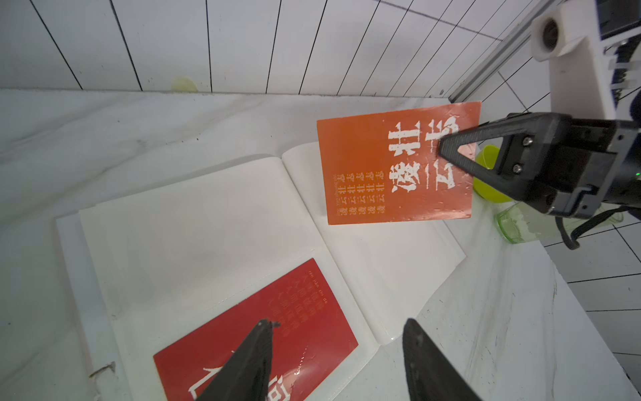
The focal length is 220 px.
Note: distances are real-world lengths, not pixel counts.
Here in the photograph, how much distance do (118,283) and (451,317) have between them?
35.9 cm

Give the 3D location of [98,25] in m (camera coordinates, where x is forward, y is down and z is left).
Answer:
(0.218, -0.159, 0.225)

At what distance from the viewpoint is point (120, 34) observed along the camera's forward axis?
0.230 meters

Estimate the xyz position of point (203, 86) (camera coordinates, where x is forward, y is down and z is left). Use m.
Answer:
(0.307, -0.146, 0.173)

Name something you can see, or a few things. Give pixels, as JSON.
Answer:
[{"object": "lime-green cup", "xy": [489, 193]}, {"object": "clear green container", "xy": [520, 226]}]

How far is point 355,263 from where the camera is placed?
0.864 feet

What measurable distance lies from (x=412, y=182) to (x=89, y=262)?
0.904 ft

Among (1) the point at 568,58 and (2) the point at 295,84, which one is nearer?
(1) the point at 568,58

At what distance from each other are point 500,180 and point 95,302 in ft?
1.102

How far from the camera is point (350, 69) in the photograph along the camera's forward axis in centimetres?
38.7

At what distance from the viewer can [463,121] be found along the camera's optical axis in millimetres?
193

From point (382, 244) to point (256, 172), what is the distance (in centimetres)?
17.7

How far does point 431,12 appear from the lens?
359 mm

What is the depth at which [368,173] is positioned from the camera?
0.702 ft

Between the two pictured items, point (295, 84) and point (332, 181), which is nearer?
point (332, 181)

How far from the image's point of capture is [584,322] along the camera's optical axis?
16.15 inches

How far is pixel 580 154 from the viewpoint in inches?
6.22
